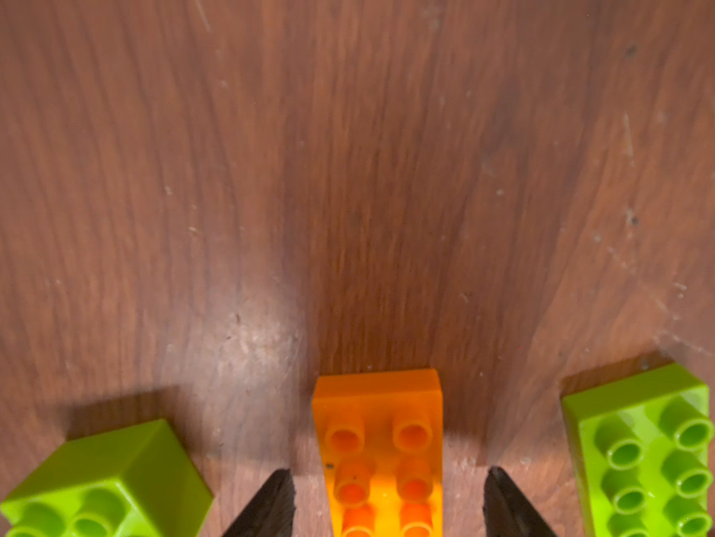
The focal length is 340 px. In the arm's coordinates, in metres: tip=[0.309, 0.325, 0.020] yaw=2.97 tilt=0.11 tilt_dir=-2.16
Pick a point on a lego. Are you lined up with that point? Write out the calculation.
Lego: pixel (378, 423)
Going straight down, the gripper lands at: (394, 490)
Offset right in the image ≈ -0.004 m
Offset up in the image ≈ 0.028 m
Image right, in the arm's axes = (cos(yaw), sin(yaw)) = (cos(2.97), sin(2.97)) = (-0.985, 0.171)
Image up, in the arm's axes = (-sin(yaw), cos(yaw)) = (-0.171, -0.985)
Move = offset right * image right + offset up * image up = -0.004 * (-0.985, 0.171) + 0.028 * (-0.171, -0.985) = (-0.001, -0.028) m
Target = tip + move = (0.309, 0.325) + (-0.001, -0.028) = (0.308, 0.297) m
Distance to move = sqrt((-0.001)^2 + (-0.028)^2) = 0.028 m
Lined up (within 0.02 m)? 0.028 >= 0.02, so no
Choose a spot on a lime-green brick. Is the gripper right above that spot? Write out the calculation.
Lime-green brick: pixel (637, 423)
Going straight down, the gripper lands at: (394, 490)
Offset right in the image ≈ 0.062 m
Offset up in the image ≈ 0.023 m
Image right, in the arm's axes = (cos(yaw), sin(yaw)) = (cos(2.97), sin(2.97)) = (-0.985, 0.171)
Image up, in the arm's axes = (-sin(yaw), cos(yaw)) = (-0.171, -0.985)
Move = offset right * image right + offset up * image up = 0.062 * (-0.985, 0.171) + 0.023 * (-0.171, -0.985) = (-0.065, -0.012) m
Target = tip + move = (0.309, 0.325) + (-0.065, -0.012) = (0.244, 0.313) m
Distance to move = sqrt((-0.065)^2 + (-0.012)^2) = 0.066 m
Lined up (within 0.02 m)? 0.066 >= 0.02, so no
